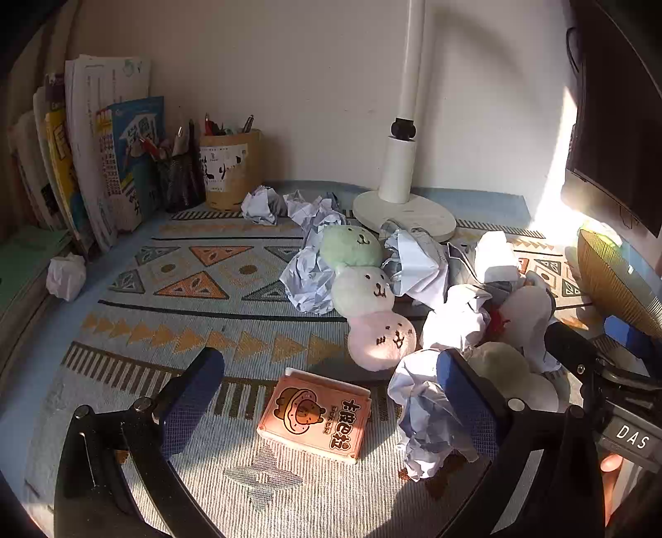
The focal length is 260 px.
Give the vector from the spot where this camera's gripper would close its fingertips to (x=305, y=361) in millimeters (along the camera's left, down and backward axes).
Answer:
(16, 25, -43)

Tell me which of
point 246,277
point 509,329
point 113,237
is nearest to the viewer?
point 509,329

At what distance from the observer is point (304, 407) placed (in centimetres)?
12.6

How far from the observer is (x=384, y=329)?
15.7cm

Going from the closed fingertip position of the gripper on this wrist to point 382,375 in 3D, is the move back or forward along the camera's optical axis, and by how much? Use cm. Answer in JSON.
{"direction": "forward", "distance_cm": 3.5}

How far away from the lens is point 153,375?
0.15 metres

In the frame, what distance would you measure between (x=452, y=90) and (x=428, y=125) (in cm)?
8.7

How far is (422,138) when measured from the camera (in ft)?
1.23

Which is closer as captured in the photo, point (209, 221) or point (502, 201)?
point (209, 221)

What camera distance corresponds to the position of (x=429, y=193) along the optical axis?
427 millimetres

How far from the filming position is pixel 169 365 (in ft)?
0.51

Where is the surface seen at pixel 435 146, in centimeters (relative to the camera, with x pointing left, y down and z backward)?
(-19.3, -23.1, -38.3)

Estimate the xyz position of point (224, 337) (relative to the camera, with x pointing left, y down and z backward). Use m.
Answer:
(0.080, 0.048, -0.184)

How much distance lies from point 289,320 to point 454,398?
14.4cm

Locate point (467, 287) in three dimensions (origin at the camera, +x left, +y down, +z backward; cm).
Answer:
(-9.3, 0.7, -15.0)

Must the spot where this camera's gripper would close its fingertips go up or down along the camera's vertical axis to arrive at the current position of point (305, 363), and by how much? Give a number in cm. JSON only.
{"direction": "down", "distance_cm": 2.7}

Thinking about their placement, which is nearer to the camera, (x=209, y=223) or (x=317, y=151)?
(x=209, y=223)

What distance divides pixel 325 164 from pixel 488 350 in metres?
0.39

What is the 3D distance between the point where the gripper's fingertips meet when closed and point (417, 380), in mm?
57

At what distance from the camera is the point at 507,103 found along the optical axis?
30.6cm

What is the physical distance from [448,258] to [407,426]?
126 mm

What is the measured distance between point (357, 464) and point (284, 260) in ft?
0.68

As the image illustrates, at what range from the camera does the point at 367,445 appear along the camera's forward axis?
125 millimetres

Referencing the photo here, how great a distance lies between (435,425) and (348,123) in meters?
0.42

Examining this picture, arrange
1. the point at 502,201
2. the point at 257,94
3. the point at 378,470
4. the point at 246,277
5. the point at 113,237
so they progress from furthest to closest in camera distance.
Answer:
1. the point at 502,201
2. the point at 257,94
3. the point at 113,237
4. the point at 246,277
5. the point at 378,470

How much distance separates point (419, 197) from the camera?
0.40m

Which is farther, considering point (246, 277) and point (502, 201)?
point (502, 201)
